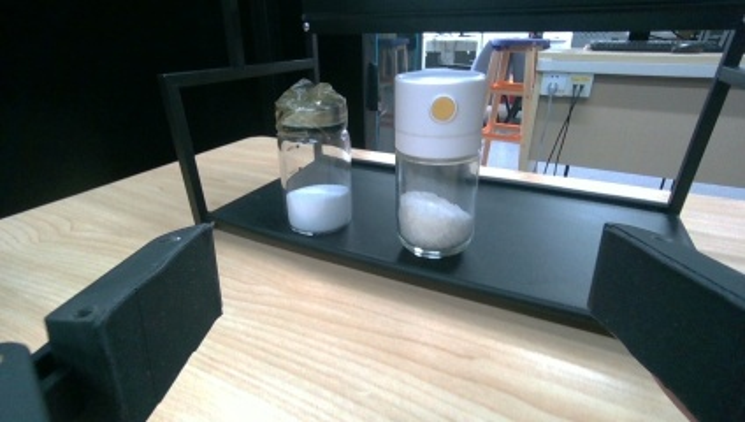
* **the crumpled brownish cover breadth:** 5.2 cm
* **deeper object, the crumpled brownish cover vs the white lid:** The crumpled brownish cover
